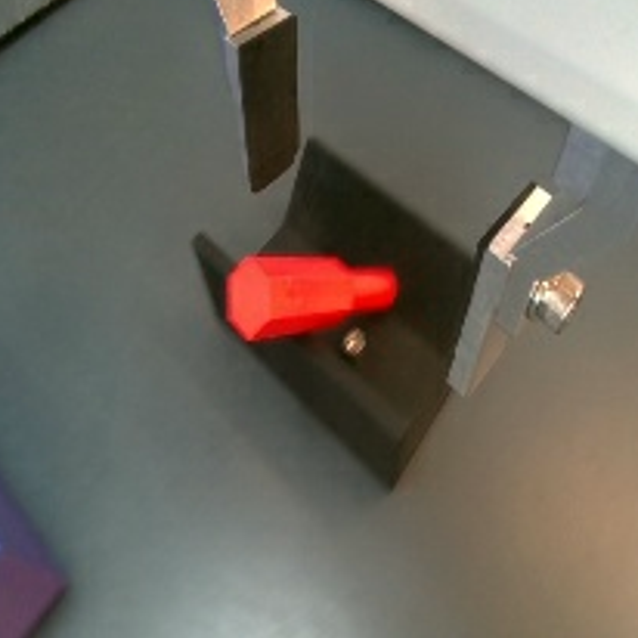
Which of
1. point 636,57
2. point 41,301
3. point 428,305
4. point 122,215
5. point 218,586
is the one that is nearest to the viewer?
point 636,57

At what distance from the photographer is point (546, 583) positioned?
0.670 ft

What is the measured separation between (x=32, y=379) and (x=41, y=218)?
0.090m

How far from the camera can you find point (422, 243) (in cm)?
24.3

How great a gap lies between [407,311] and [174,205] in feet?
0.512

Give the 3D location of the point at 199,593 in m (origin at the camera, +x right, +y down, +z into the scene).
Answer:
(-0.053, 0.091, 0.212)

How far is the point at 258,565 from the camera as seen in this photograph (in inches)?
8.48

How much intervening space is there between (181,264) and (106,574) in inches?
5.26

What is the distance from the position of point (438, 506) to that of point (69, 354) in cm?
20.5

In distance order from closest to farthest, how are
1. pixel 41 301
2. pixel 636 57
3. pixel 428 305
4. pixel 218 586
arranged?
1. pixel 636 57
2. pixel 218 586
3. pixel 428 305
4. pixel 41 301

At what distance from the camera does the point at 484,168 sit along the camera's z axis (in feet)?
1.007

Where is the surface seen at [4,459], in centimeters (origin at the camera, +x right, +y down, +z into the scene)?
(-15.9, 5.4, 24.4)

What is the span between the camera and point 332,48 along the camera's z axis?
36.6 cm

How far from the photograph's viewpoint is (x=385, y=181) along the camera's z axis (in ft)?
1.010

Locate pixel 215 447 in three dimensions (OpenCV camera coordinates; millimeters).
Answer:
(-51, 48, 240)

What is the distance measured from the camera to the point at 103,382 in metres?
0.259

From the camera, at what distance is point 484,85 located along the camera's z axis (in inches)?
13.39

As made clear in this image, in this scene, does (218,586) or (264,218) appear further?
(264,218)

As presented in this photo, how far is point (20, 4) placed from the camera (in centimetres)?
39.0

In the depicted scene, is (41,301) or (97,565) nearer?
(97,565)

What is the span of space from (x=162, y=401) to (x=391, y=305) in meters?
0.125

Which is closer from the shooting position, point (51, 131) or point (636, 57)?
point (636, 57)

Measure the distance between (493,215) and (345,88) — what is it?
5.00 inches
